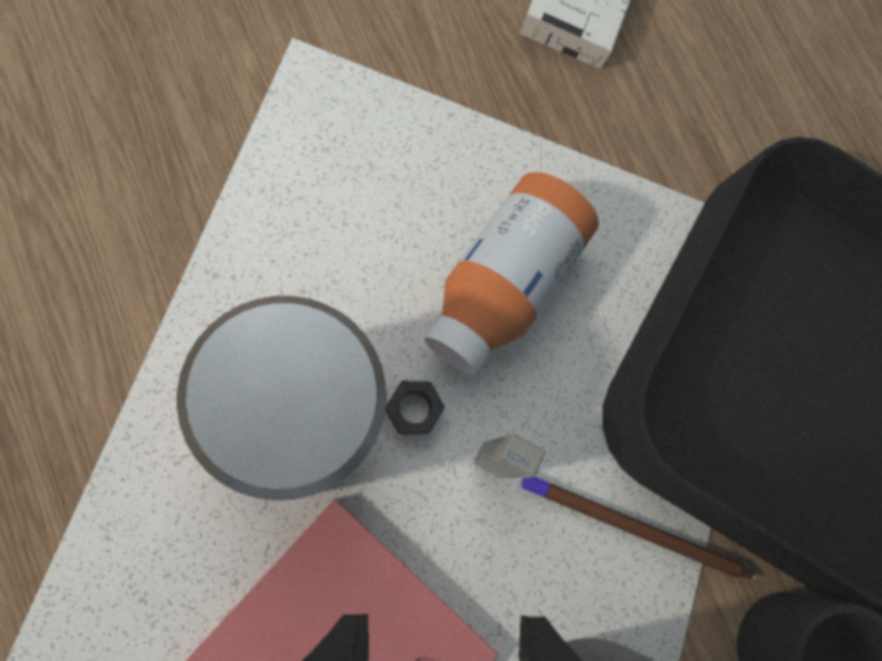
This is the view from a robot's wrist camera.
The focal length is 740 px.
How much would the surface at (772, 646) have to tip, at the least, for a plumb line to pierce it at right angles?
89°.
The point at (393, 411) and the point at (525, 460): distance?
3 inches.
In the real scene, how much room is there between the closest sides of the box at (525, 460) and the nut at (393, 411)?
1 inch.
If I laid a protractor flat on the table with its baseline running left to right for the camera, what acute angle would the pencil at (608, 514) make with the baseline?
22°.
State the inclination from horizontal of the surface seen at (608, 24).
0°.
